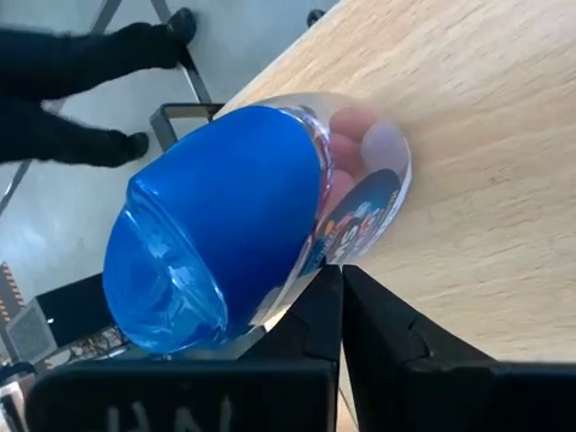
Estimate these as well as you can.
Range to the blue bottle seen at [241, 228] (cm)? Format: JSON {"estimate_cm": 8.2}
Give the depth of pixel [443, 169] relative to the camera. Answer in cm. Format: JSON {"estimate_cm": 12.7}
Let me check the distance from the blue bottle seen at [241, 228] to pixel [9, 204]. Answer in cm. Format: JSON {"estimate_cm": 230.0}
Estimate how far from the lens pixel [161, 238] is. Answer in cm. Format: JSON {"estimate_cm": 8.5}
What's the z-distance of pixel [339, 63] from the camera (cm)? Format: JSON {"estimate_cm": 14.1}
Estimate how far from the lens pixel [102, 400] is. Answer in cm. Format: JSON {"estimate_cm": 3.6}
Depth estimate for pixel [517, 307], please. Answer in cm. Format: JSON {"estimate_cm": 12.3}
